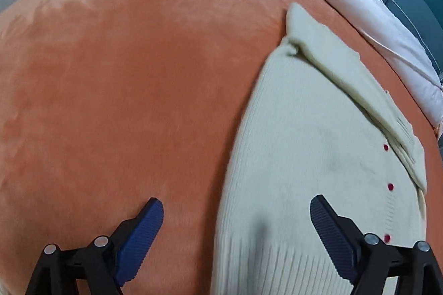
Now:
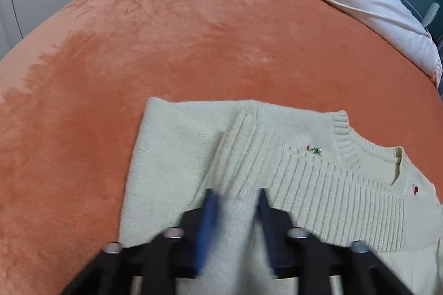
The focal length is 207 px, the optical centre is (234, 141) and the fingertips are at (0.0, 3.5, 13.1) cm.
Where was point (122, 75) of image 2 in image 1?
[196, 29]
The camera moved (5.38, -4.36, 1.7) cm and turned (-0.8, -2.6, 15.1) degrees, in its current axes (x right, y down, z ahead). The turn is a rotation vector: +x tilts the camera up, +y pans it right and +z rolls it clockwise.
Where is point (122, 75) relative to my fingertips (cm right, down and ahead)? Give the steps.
Same point in image 1: (196, 29)
Lens distortion: too large to triangulate
Depth by eye: about 18.5 cm
Right of the camera: about -11.7 cm
Down from the camera: about -6.9 cm
Offset = (right, down, depth) - fingertips = (-11.7, -6.9, 18.5) - (0.0, 3.5, 13.1) = (-11.7, -10.4, 5.4) cm
Between the fingers? no
